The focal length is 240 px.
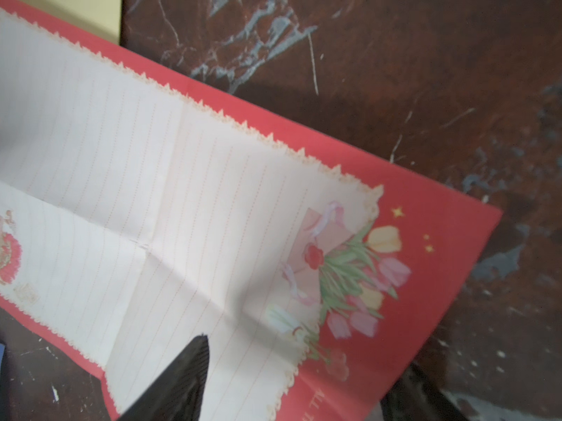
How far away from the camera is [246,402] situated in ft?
0.346

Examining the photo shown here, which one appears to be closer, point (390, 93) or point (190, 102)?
point (390, 93)

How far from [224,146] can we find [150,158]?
0.040 meters

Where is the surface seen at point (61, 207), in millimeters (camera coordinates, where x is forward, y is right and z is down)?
(140, -125, -2)

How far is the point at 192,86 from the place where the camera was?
0.361ft

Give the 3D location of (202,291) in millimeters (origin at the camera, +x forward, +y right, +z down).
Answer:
(113, -37, 36)

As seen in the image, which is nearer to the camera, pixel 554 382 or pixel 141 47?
pixel 554 382

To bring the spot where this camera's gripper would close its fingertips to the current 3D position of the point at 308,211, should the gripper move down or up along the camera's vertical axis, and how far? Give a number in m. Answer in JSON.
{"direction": "up", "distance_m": 0.051}

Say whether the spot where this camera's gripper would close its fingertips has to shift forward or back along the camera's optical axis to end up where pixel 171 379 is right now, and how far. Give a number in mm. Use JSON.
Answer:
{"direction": "back", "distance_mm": 23}

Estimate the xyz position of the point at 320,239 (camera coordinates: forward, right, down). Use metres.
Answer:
(0.089, 0.015, 0.010)

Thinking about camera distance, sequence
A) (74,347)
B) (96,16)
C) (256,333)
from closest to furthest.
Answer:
(256,333)
(96,16)
(74,347)

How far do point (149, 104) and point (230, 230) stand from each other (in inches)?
2.75

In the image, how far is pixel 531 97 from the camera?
71 mm

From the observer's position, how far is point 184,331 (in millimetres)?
119

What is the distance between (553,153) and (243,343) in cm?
13.0

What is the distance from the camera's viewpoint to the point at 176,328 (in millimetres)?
120

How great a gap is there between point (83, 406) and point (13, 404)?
0.096 meters

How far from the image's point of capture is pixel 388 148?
87 millimetres

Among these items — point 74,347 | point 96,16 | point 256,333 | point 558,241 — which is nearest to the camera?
point 558,241

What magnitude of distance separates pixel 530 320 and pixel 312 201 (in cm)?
8.3

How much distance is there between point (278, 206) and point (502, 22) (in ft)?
0.302

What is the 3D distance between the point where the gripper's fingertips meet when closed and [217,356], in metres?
0.039

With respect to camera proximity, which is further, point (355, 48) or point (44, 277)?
point (44, 277)

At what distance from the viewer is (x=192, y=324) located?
117 millimetres

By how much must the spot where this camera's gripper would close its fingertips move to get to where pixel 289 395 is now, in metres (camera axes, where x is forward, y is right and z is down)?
(0.003, 0.000, 0.021)

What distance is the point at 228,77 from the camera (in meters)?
0.106

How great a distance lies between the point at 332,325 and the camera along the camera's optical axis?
0.293 feet
